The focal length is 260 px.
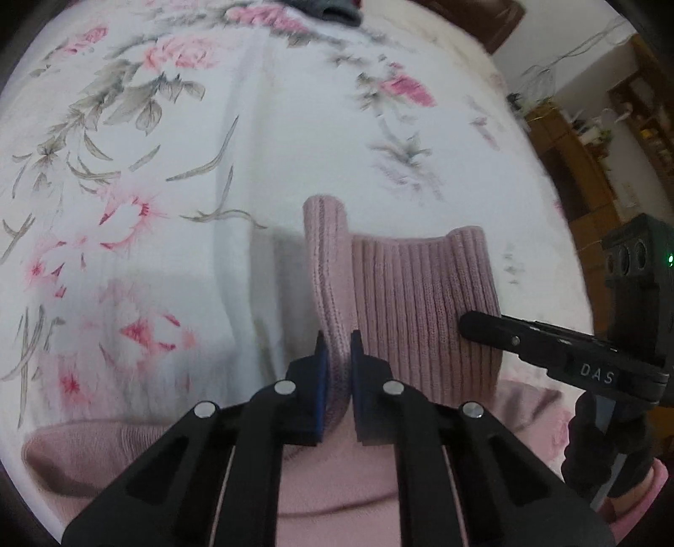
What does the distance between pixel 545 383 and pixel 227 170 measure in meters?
0.41

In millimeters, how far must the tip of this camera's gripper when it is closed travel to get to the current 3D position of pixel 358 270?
52

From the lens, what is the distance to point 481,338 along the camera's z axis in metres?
0.13

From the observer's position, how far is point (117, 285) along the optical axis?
110mm

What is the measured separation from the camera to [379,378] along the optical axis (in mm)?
82

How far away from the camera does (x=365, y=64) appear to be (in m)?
0.28

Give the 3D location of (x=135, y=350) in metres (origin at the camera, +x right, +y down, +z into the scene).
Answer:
(-0.111, 0.041, 0.106)

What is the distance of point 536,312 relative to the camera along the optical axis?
251 mm

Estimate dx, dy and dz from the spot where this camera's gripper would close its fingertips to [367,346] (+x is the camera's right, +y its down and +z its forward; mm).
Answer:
(18, 7, 18)

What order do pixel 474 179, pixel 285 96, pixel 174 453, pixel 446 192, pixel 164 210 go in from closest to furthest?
pixel 174 453 → pixel 164 210 → pixel 285 96 → pixel 446 192 → pixel 474 179

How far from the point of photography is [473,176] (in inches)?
11.12

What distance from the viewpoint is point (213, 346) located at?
0.422 ft

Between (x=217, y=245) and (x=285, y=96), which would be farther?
(x=285, y=96)

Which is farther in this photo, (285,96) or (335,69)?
(335,69)

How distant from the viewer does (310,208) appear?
12.3 centimetres

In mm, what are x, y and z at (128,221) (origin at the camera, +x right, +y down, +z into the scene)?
(-130, -35, 121)

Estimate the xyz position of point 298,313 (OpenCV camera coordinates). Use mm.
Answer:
(-23, 22, 153)

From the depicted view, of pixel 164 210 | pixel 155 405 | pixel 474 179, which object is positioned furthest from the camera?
pixel 474 179

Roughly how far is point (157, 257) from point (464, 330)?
7.35 inches

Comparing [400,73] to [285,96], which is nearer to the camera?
[285,96]

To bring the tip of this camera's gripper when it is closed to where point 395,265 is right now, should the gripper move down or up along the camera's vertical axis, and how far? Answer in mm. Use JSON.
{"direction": "up", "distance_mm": 42}

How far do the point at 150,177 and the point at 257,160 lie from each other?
0.264 ft

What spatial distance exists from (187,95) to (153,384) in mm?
229

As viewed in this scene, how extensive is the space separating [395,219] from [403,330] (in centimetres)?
10.1

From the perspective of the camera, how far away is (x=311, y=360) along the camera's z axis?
0.313ft

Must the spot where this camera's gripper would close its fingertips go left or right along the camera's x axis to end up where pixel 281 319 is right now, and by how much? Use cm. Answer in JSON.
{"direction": "left", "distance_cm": 3.2}

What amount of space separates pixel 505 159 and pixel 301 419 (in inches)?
20.29
